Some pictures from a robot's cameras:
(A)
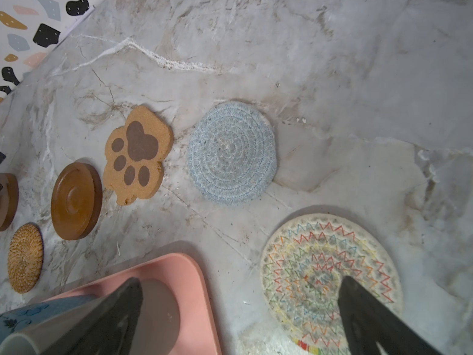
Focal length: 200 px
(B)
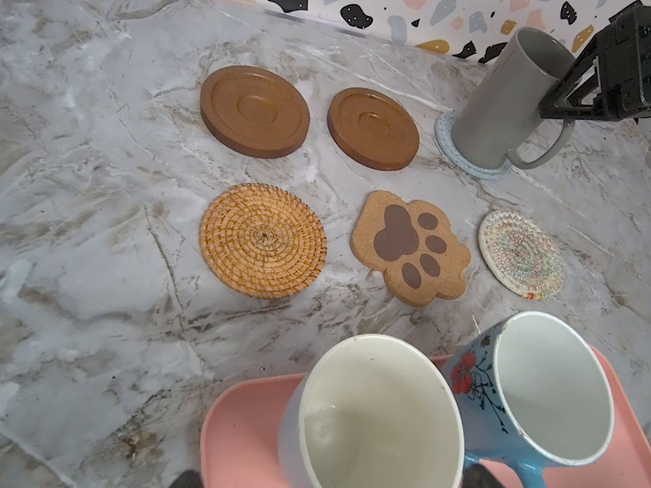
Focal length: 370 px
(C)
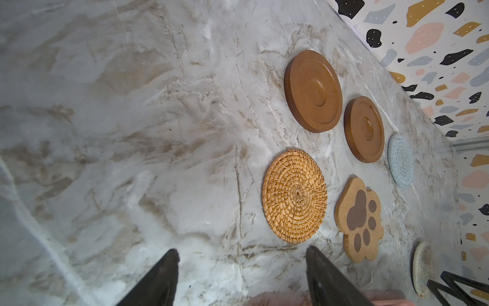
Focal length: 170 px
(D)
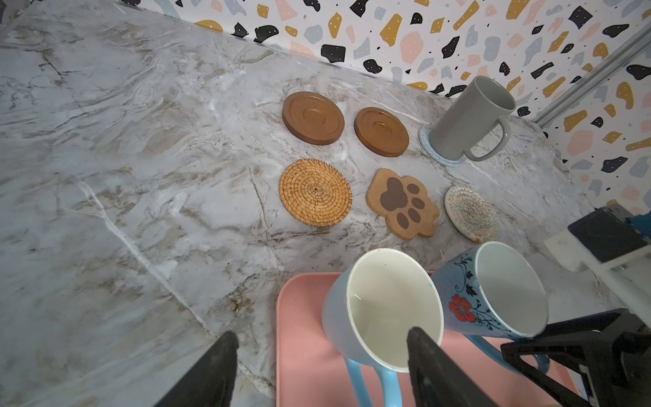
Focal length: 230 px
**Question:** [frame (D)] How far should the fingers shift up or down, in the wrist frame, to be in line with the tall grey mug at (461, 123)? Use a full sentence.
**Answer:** Looking through the wrist camera, the vertical separation between the gripper's forward line and the tall grey mug at (461, 123) is 38 mm up.

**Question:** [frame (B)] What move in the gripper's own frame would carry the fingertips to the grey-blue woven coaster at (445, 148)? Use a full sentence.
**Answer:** Your fingertips get to the grey-blue woven coaster at (445, 148) if you move the hand 138 mm right, 20 mm up and 397 mm forward.

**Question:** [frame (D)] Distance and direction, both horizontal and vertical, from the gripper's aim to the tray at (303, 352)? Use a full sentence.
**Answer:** Pointing the fingers straight at the tray at (303, 352) calls for a shift of 19 mm left and 136 mm down.

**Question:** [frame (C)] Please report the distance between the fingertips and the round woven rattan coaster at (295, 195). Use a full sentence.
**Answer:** The round woven rattan coaster at (295, 195) sits 133 mm from the gripper's fingertips.

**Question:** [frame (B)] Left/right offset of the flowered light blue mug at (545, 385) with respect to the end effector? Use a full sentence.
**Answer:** The left/right displacement of the flowered light blue mug at (545, 385) relative to the tool tip is 143 mm right.

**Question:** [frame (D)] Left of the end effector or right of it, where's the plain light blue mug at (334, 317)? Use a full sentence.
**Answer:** Measured against the claw, the plain light blue mug at (334, 317) lies right.

